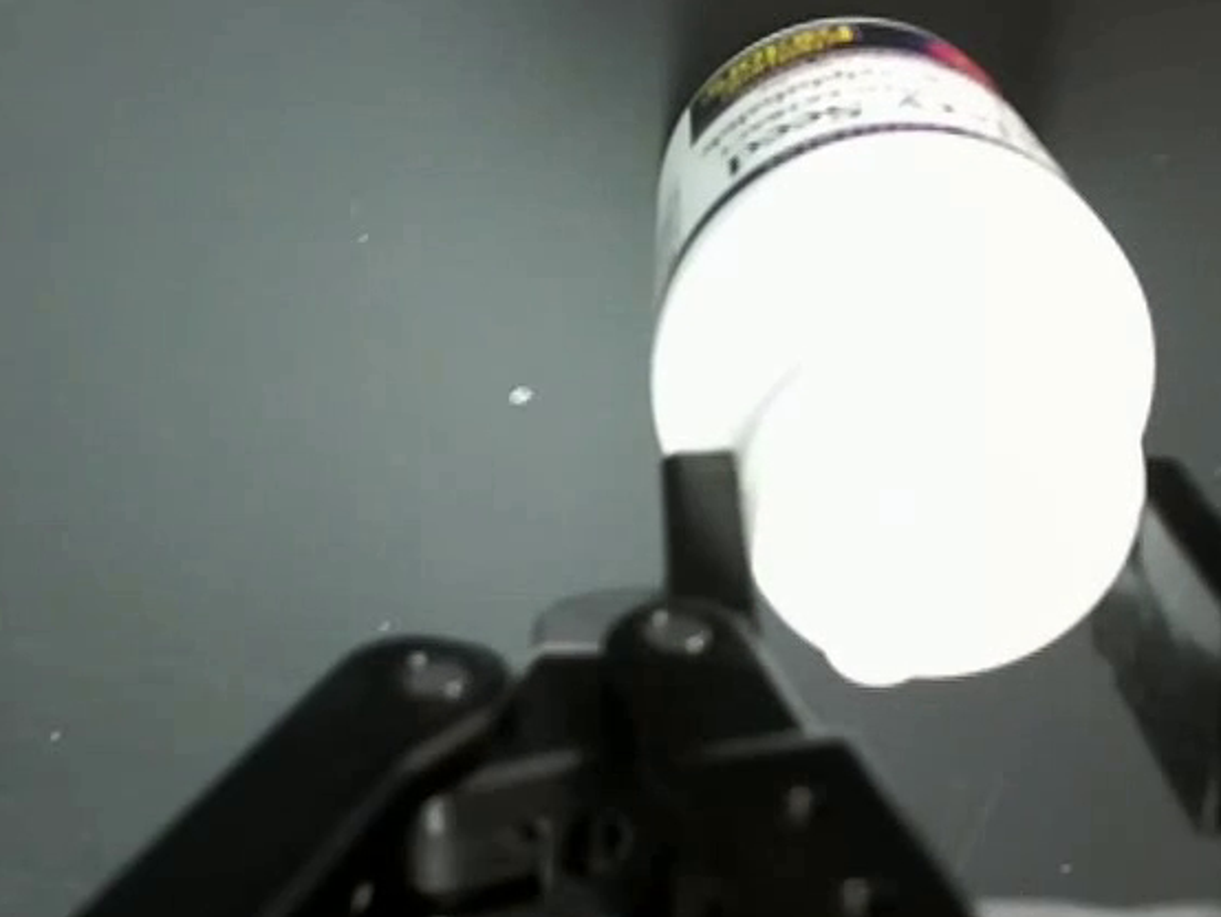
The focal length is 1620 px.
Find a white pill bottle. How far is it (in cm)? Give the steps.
Pixel: (893, 270)
Edges: (651, 352), (1153, 352)
Size in the image = 1153 − 651 = 502 px
True size ≈ 5.2 cm
Distance = focal length × true size ÷ size in the image = 1620 × 5.2 ÷ 502 = 16.8 cm
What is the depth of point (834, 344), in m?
0.159
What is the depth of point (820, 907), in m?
0.088
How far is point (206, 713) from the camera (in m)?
0.293
